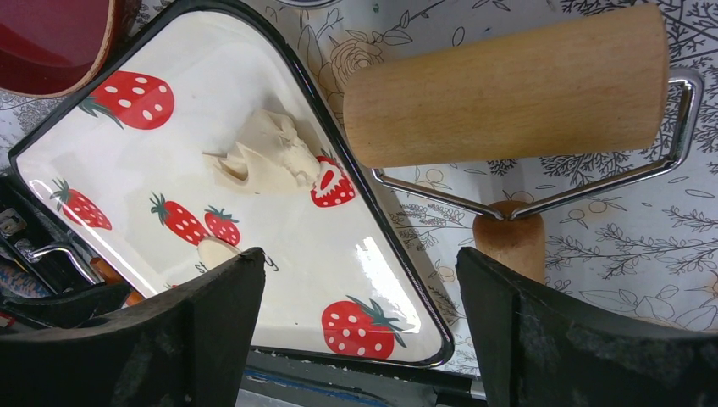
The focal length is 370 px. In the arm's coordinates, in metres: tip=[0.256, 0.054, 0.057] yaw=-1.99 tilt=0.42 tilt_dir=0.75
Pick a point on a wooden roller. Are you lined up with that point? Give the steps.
Wooden roller: pixel (552, 91)
Going straight down, the gripper lands at: (401, 179)
Offset right in the image ~ 0.052 m
Offset up in the image ~ 0.070 m
Image right, in the arm's axes = (cos(yaw), sin(yaw)) = (cos(-1.99), sin(-1.99)) = (-0.407, -0.913)
Image up, in the arm's axes = (-sin(yaw), cos(yaw)) = (0.913, -0.407)
Move = offset right * image right + offset up * image up = 0.052 * (-0.407, -0.913) + 0.070 * (0.913, -0.407) = (0.043, -0.076) m
Goal = tip + move = (0.256, 0.054) + (0.043, -0.076) = (0.299, -0.022) m
Length of the move = sqrt(0.043**2 + (-0.076)**2) = 0.087 m
Lined up (within 0.02 m)? 0.087 >= 0.02, so no
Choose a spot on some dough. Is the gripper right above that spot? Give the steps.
Dough: pixel (270, 164)
Going straight down, the gripper lands at: (401, 179)
Offset right in the image ~ -0.062 m
Offset up in the image ~ 0.007 m
Image right, in the arm's axes = (cos(yaw), sin(yaw)) = (cos(-1.99), sin(-1.99)) = (-0.407, -0.913)
Image up, in the arm's axes = (-sin(yaw), cos(yaw)) = (0.913, -0.407)
Move = offset right * image right + offset up * image up = -0.062 * (-0.407, -0.913) + 0.007 * (0.913, -0.407) = (0.032, 0.054) m
Goal = tip + move = (0.256, 0.054) + (0.032, 0.054) = (0.288, 0.108) m
Length of the move = sqrt(0.032**2 + 0.054**2) = 0.063 m
Lined up (within 0.02 m)? 0.063 >= 0.02, so no
